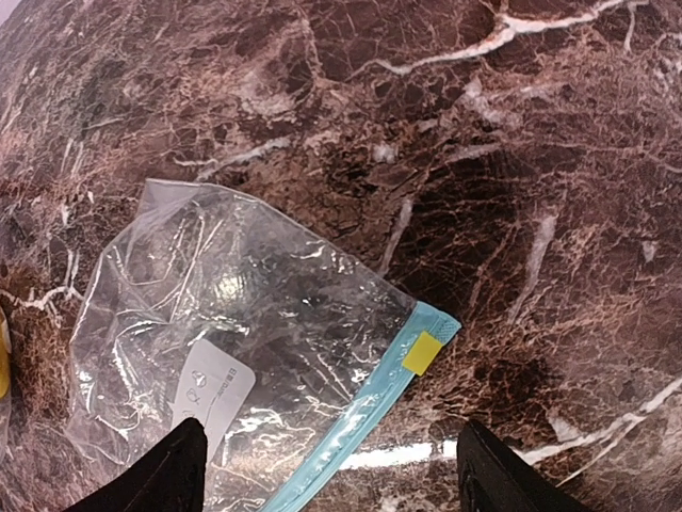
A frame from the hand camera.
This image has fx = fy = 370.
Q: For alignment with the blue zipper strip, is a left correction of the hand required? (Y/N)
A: N
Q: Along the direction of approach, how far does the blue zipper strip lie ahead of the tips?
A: 3.3 centimeters
